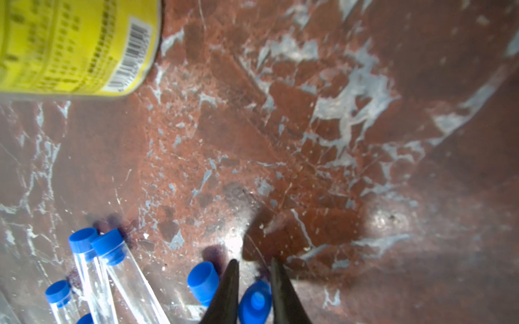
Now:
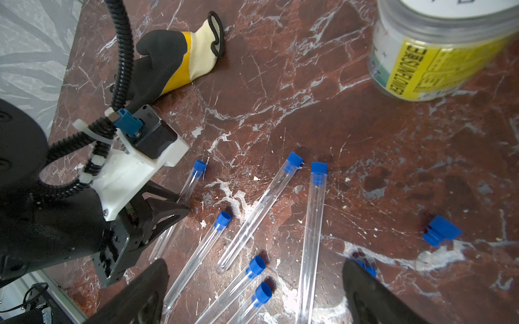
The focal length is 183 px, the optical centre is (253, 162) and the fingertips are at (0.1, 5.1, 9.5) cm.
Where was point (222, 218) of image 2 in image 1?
out of view
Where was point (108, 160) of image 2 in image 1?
out of view
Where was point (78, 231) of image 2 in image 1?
out of view
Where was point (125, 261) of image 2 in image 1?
out of view
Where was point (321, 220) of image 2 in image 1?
[153, 293]
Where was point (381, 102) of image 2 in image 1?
[107, 111]
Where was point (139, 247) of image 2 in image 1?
out of view
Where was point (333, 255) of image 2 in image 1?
[186, 320]
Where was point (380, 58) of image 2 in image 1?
out of view
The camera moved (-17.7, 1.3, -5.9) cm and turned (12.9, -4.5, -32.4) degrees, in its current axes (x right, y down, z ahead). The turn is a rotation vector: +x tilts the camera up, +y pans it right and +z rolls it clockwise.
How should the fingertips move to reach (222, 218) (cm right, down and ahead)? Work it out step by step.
In image 1: out of view, so can't triangulate
Depth ≈ 21.8 cm
Right of the camera ≈ -3.6 cm
Down from the camera ≈ 6.2 cm
Offset = (right, down, depth) − fingertips = (-3.6, 6.2, 21.8) − (0.1, 5.1, 9.5) = (-3.7, 1.1, 12.3) cm
Would closing now pinch that exact spot? no
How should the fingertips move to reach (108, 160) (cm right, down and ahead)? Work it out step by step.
In image 1: out of view, so can't triangulate
Depth ≈ 15.8 cm
Right of the camera = (x − centre x) × depth ÷ focal length = (108 − 253) × 15.8 ÷ 183 = -12.5 cm
Down from the camera = (y − centre y) × depth ÷ focal length = (160 − 162) × 15.8 ÷ 183 = -0.2 cm
Offset = (right, down, depth) − fingertips = (-12.5, -0.2, 15.8) − (0.1, 5.1, 9.5) = (-12.6, -5.3, 6.3) cm
Would closing now pinch that exact spot? no
